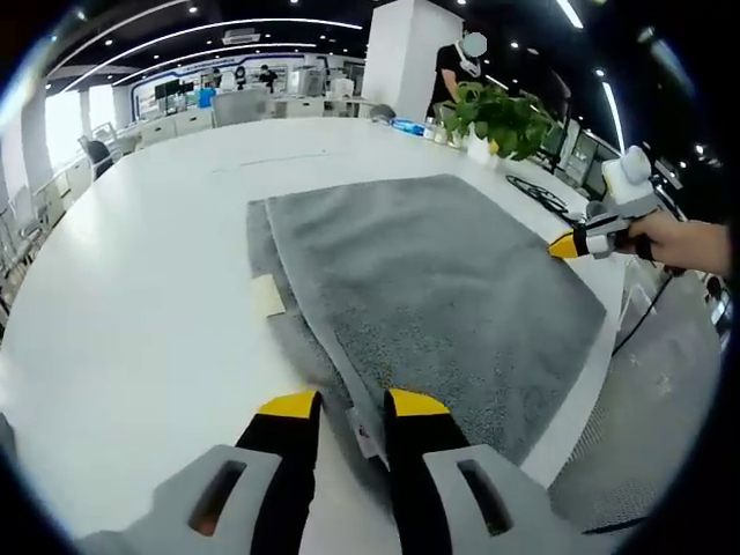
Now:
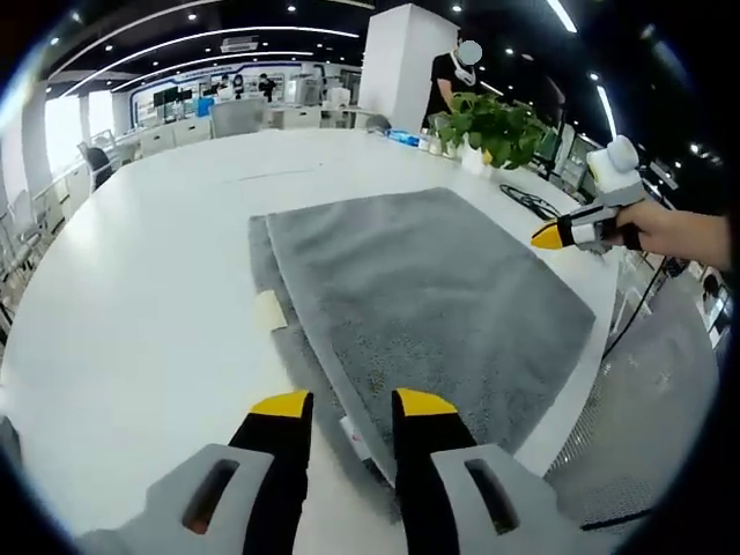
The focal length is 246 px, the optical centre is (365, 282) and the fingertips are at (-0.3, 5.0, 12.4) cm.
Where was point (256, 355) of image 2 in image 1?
[253, 342]
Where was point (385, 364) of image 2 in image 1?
[393, 356]
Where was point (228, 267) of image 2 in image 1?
[224, 252]
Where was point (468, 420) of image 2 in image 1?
[485, 416]
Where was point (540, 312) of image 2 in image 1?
[552, 304]
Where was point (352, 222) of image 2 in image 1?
[355, 207]
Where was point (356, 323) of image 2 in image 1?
[361, 309]
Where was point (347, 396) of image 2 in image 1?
[354, 387]
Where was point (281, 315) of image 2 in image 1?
[279, 300]
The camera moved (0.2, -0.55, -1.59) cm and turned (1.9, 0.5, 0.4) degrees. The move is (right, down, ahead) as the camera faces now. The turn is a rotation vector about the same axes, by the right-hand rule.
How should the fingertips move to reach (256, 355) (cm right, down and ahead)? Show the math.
In image 1: (253, 342)
Lens distortion: small
With the camera's turn undone = (253, 342) rotated by (-1.9, -0.5, -0.4) degrees = (250, 352)
Shift in x = 250 - 256 = -6 px, too small to triangulate
Depth ~ 15.8 cm
Right of the camera ~ -7.8 cm
Down from the camera ~ 5.2 cm
From the fingertips = (right, down, depth) - fingertips = (-7.8, 5.2, 15.8) - (-0.3, 5.0, 12.4) = (-7.5, 0.2, 3.4) cm
Is that point where the fingertips would close? no
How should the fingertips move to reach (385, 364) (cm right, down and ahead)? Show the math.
In image 1: (393, 356)
Lens distortion: small
With the camera's turn undone = (393, 356) rotated by (-1.9, -0.5, -0.4) degrees = (392, 365)
Shift in x = 392 - 385 = 7 px, too small to triangulate
Depth ~ 16.5 cm
Right of the camera ~ 1.4 cm
Down from the camera ~ 5.8 cm
From the fingertips = (right, down, depth) - fingertips = (1.4, 5.8, 16.5) - (-0.3, 5.0, 12.4) = (1.7, 0.8, 4.1) cm
Is that point where the fingertips would close? no
